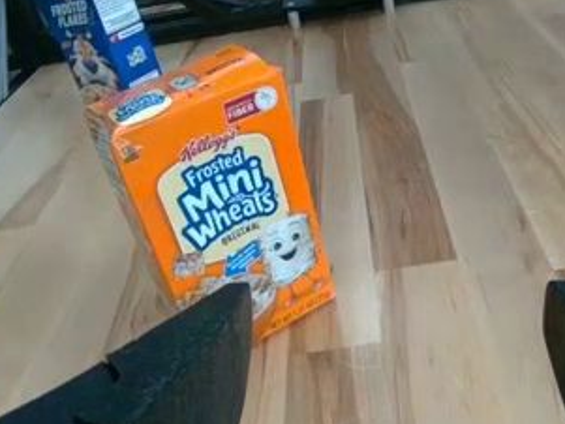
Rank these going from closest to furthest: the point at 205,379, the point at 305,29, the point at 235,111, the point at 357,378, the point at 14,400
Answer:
the point at 205,379
the point at 235,111
the point at 357,378
the point at 14,400
the point at 305,29

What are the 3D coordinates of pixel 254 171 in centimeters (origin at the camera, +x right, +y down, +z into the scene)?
(-1.1, -1.7, 25.8)

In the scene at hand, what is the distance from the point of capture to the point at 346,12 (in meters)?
0.690

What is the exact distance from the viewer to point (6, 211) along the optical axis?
461 mm

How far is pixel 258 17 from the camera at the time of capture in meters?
0.709

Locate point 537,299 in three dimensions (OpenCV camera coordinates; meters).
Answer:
(0.121, 0.041, 0.277)

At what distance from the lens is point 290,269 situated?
11.22 inches

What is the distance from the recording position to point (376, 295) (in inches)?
11.93

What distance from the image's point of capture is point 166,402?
0.235ft

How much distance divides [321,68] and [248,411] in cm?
38.0

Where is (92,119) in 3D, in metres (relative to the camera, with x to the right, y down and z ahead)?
(-0.074, -0.037, 0.250)

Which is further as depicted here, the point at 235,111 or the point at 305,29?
the point at 305,29

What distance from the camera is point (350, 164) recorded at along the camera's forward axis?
16.34 inches

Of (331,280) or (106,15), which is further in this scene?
(106,15)

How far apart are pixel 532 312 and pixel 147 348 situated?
0.233m

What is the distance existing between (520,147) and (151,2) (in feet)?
1.870

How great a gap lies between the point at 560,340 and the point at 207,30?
0.681 metres

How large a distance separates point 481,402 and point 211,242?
0.420 ft

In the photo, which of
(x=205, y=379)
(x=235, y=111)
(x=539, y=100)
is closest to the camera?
(x=205, y=379)

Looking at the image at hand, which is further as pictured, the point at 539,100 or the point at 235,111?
the point at 539,100

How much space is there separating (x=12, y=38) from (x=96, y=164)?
323mm

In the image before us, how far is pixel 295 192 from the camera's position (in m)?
0.271

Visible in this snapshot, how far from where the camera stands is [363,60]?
563mm
